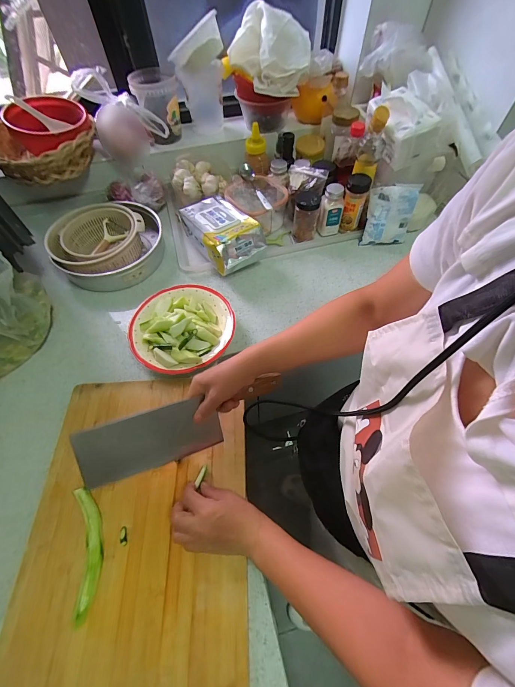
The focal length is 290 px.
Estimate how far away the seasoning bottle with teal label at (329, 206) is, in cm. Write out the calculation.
Opposite edges: (335, 182), (327, 237)
True size ≈ 13.5 cm
Size in pixels = sqrt((335 - 327)^2 + (237 - 182)^2) = 56 px
Depth = focal length * true size / size in pixels = 290 * 13.5 / 56 = 69.9 cm
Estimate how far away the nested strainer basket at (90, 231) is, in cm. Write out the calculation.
Opposite edges: (44, 247), (164, 247)
True size ≈ 28.9 cm
Size in pixels = 164 - 44 = 120 px
Depth = focal length * true size / size in pixels = 290 * 28.9 / 120 = 69.8 cm
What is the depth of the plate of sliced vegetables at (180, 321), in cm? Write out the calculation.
Opposite edges: (127, 330), (235, 330)
True size ≈ 21.6 cm
Size in pixels = 235 - 127 = 108 px
Depth = focal length * true size / size in pixels = 290 * 21.6 / 108 = 58.0 cm
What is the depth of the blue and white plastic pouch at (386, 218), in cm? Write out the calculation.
Opposite edges: (360, 244), (420, 186)
True size ≈ 20.2 cm
Size in pixels = sqrt((420 - 360)^2 + (244 - 186)^2) = 83 px
Depth = focal length * true size / size in pixels = 290 * 20.2 / 83 = 70.6 cm
